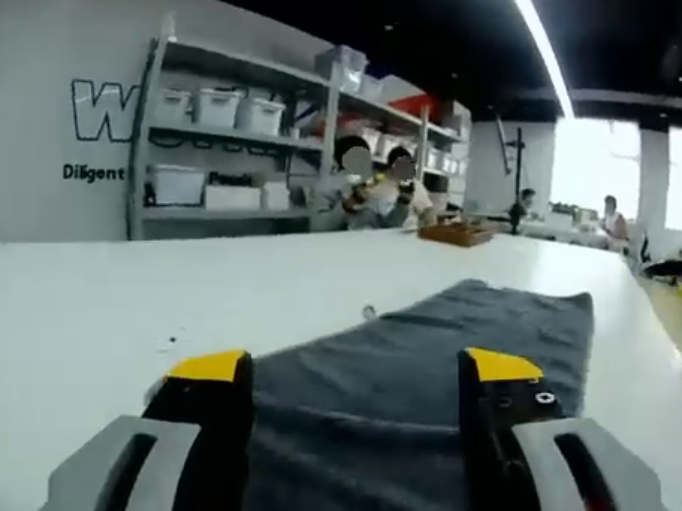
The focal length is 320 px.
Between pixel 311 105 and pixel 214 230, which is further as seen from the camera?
pixel 311 105

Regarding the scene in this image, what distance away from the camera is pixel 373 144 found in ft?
10.101

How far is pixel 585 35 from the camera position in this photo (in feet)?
7.049

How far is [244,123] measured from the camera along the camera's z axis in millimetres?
2059

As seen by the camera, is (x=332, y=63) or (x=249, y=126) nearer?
(x=249, y=126)

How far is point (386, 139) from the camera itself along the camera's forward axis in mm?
3161

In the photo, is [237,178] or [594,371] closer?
[594,371]

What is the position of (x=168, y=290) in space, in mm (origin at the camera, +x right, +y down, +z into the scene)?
(-305, 70, 502)

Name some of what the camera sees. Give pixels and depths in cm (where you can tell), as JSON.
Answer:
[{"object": "shelving", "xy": [243, 163], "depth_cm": 272.1}, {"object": "grey towel", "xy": [452, 365]}]

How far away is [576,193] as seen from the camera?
14.992ft

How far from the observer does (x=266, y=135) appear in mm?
2103

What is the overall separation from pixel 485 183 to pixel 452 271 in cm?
559.6

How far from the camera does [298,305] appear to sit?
0.529 meters

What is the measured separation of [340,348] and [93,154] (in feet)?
7.991

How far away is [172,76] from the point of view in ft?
6.552

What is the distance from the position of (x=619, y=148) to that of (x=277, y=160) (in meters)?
5.778

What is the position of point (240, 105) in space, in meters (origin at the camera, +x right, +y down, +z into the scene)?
(-0.762, -1.089, 2.074)

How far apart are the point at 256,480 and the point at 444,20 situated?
375.4cm
